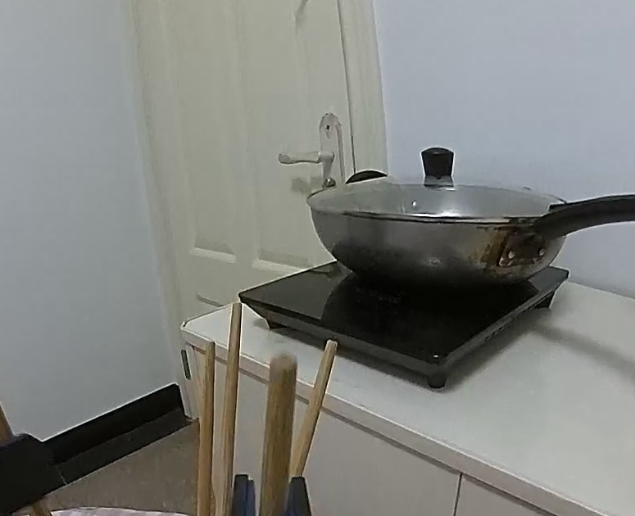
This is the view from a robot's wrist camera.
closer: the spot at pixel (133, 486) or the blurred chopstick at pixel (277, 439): The blurred chopstick at pixel (277, 439).
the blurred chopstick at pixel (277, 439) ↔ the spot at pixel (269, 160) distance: 3.7 ft.
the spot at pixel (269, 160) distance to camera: 3.9 ft.
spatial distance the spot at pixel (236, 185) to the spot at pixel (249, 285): 0.9 ft.
